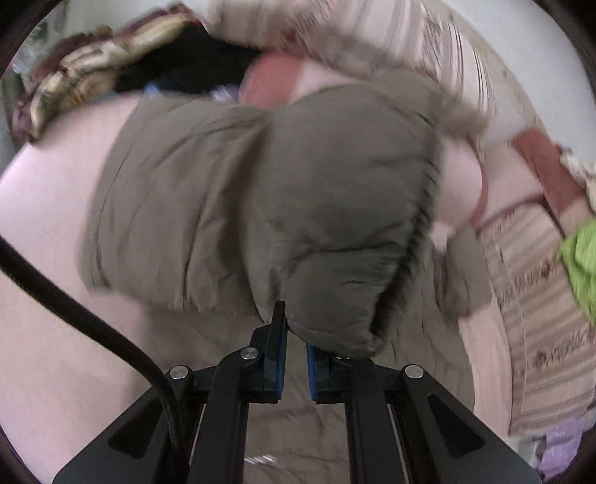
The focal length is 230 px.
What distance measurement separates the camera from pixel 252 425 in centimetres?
17.1

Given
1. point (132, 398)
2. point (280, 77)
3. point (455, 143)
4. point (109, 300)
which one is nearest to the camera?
point (132, 398)

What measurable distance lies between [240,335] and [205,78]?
20.82 inches

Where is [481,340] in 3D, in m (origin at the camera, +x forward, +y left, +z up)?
(0.413, -0.479, -0.235)

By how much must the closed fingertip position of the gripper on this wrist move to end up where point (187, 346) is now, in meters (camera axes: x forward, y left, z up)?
(0.056, 0.104, -0.057)

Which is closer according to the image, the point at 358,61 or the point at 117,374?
the point at 117,374

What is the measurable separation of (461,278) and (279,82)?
52.5cm

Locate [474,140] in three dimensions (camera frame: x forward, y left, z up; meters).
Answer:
(0.621, -0.702, 0.433)

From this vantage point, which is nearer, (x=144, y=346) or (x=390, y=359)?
(x=144, y=346)

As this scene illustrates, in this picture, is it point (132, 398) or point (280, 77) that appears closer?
point (132, 398)

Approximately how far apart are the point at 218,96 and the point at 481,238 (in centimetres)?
93.9

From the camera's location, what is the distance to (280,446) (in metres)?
0.166

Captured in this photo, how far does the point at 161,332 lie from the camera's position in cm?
17.9

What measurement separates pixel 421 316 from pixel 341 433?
24.1 centimetres

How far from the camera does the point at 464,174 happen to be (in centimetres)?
51.0

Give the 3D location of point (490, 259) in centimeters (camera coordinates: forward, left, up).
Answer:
(59.2, -68.0, -3.4)

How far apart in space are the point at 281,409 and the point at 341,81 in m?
0.571

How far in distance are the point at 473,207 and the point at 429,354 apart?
540mm

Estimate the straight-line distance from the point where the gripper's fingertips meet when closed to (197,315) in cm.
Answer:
12.7

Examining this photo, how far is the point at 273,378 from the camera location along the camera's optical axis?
0.064 meters

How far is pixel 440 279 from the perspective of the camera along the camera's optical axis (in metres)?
0.391

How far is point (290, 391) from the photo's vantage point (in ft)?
0.668

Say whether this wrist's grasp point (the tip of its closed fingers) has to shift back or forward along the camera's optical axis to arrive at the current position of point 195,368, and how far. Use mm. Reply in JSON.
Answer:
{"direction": "forward", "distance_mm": 50}

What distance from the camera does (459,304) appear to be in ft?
1.090

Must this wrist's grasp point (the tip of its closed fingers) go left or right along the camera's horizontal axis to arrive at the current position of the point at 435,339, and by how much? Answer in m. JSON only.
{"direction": "right", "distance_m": 0.240}

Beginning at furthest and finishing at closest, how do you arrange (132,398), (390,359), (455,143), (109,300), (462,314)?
(455,143) > (462,314) > (390,359) > (109,300) > (132,398)

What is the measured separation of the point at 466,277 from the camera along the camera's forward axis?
1.119 ft
